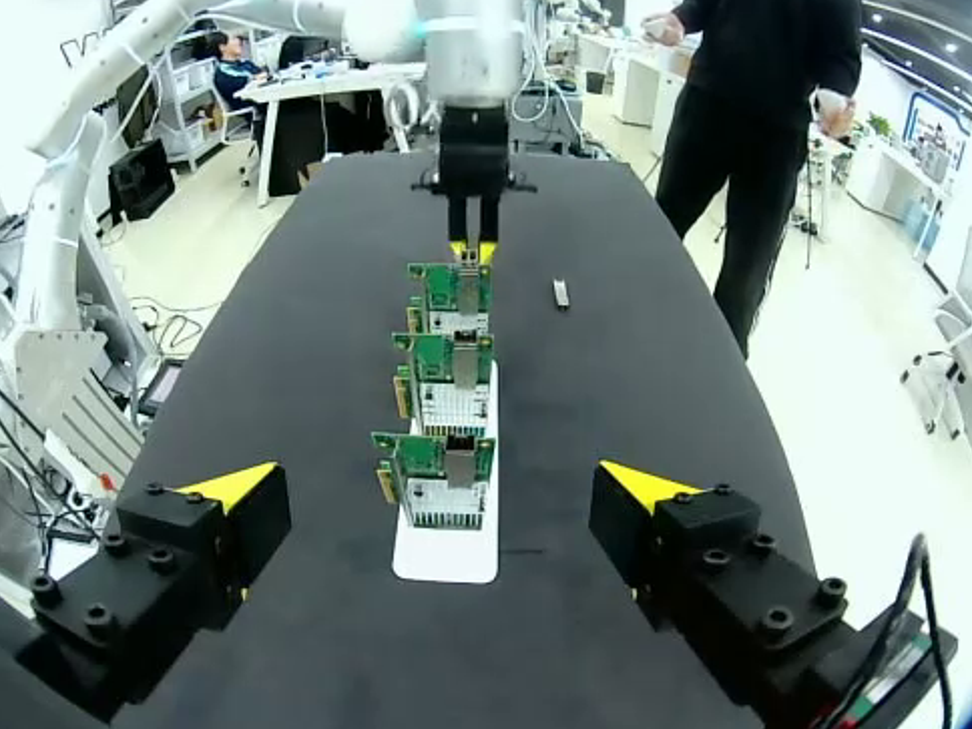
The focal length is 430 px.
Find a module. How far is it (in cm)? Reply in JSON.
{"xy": [444, 380], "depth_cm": 29.0}
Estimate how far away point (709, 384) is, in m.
0.401
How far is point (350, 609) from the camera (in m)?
0.262
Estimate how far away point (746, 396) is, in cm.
38.2
